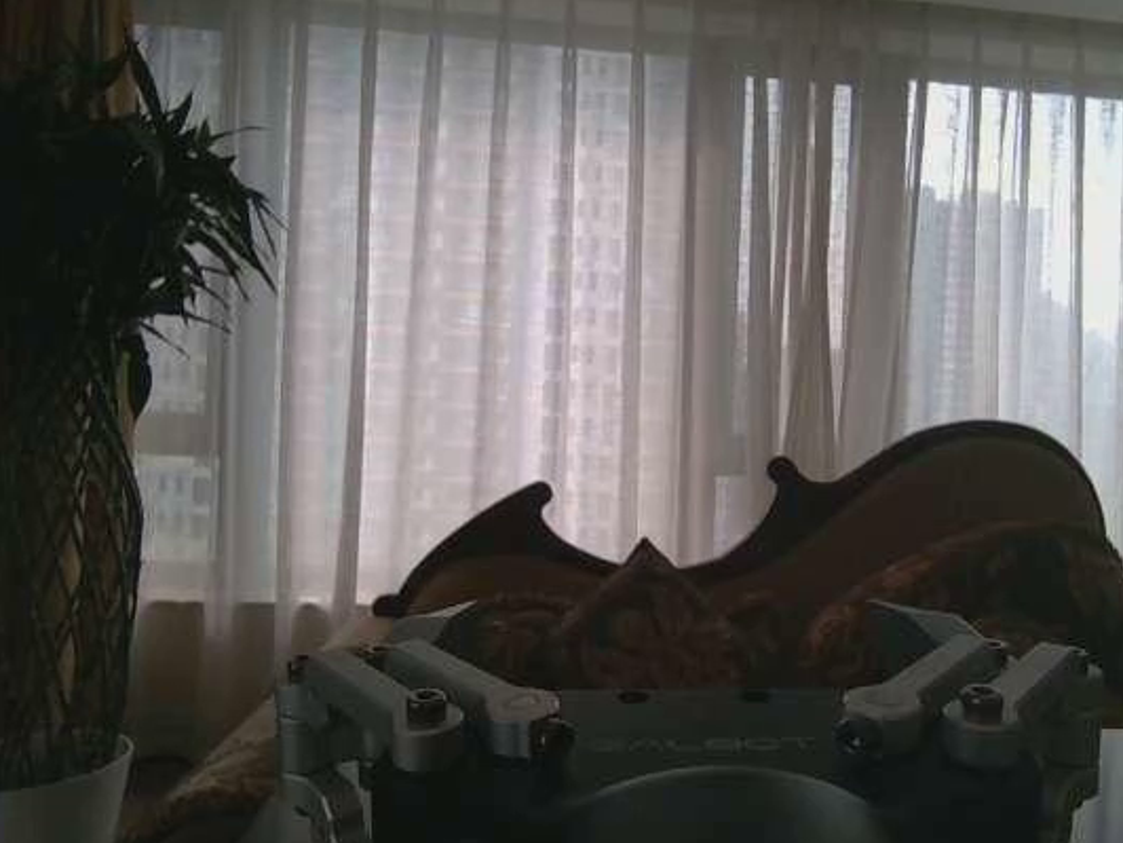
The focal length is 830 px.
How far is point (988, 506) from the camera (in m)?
1.838
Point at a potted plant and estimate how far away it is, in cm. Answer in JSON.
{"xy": [102, 220], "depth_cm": 152.1}
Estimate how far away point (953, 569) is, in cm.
165.3
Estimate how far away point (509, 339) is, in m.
2.403
